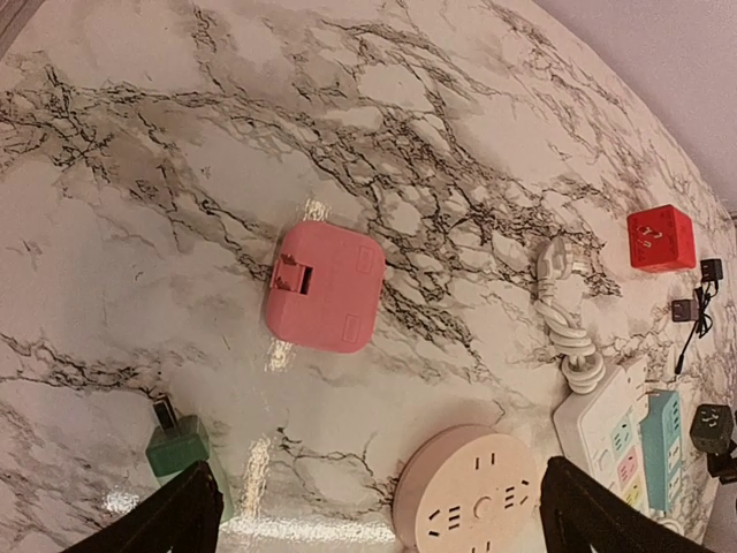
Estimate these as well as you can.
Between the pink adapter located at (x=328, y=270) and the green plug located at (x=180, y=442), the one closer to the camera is the green plug.
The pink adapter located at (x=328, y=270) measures 5.8 centimeters across.
